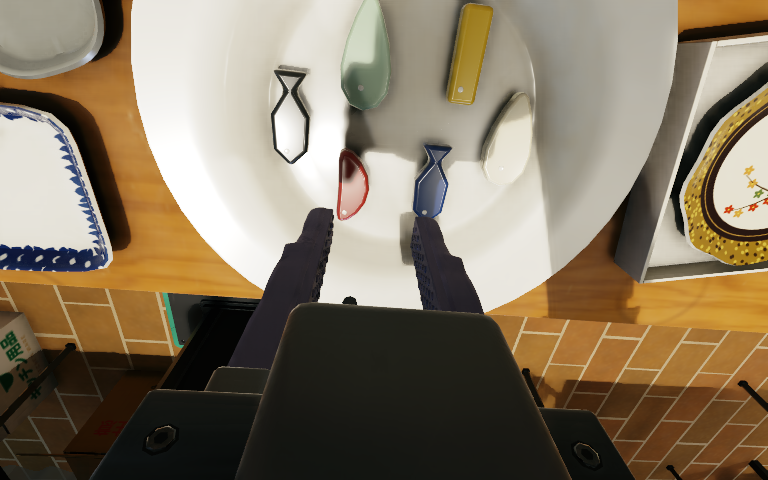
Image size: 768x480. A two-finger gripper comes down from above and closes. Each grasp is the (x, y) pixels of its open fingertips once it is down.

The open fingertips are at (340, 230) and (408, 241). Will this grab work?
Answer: No

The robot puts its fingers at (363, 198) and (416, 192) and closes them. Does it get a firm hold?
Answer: No

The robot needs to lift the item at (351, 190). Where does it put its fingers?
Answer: [[321, 180], [386, 186]]

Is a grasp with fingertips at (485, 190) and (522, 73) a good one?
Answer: Yes

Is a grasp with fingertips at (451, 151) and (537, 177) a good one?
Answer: No

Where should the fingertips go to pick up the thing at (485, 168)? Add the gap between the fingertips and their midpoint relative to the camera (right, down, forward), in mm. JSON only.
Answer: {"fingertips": [[485, 194], [526, 68]], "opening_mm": 77, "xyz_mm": [74, -63, 212]}

